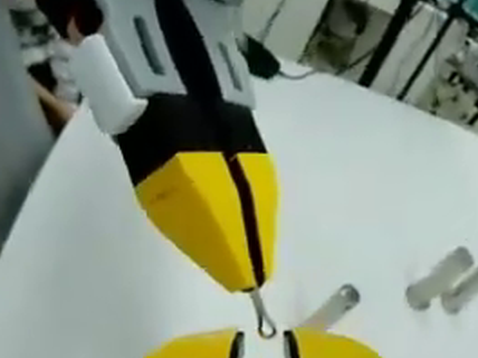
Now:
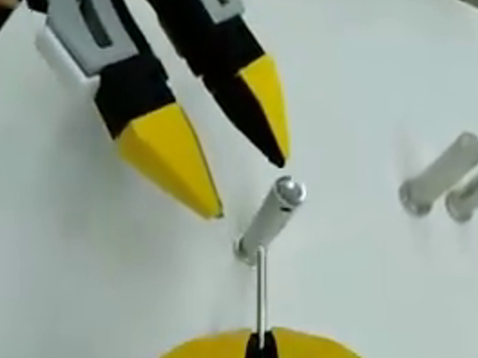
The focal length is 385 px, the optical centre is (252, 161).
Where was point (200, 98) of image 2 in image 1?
hidden
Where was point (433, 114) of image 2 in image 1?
[428, 229]
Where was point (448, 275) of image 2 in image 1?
[445, 356]
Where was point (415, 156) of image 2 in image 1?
[416, 265]
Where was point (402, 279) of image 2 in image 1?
out of view
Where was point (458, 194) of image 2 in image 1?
[451, 293]
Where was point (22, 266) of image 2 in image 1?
[113, 350]
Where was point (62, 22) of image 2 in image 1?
moved
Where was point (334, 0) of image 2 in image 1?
[344, 128]
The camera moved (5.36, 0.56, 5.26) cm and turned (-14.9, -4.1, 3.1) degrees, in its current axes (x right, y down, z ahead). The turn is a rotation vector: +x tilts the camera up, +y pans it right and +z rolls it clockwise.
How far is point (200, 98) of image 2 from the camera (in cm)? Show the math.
Match in image 1: hidden, so can't triangulate
Depth: about 24.5 cm
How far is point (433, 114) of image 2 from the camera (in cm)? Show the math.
Match in image 1: (428, 229)
Lens distortion: too large to triangulate
Depth: about 30.2 cm
